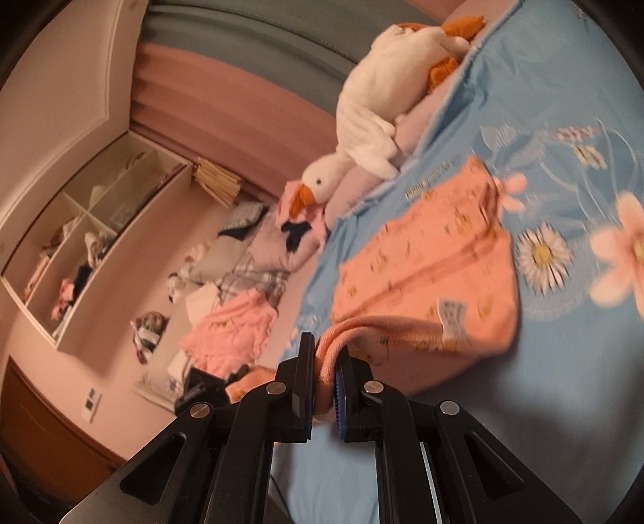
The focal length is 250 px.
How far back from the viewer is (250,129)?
1369 mm

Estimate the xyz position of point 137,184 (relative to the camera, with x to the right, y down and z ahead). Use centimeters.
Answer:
(-137.6, -69.4, 139.6)

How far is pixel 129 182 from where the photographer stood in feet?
4.436

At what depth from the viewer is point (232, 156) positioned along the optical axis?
1562 mm

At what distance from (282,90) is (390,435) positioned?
61.58 inches

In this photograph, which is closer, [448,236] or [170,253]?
[448,236]

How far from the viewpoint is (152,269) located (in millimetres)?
1437

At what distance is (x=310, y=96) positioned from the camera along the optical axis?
1146 mm

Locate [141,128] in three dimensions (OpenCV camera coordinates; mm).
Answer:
(-1520, -1261, 1408)

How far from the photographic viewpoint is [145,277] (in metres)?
1.392

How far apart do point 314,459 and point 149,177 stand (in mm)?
2052

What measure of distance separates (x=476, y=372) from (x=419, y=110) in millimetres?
543

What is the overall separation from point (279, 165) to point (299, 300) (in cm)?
114.0

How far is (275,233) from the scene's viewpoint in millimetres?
1138

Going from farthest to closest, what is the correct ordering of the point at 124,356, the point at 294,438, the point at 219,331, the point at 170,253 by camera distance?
the point at 170,253, the point at 124,356, the point at 219,331, the point at 294,438

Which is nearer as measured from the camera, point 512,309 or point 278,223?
point 512,309

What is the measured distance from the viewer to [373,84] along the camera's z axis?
1.572 ft
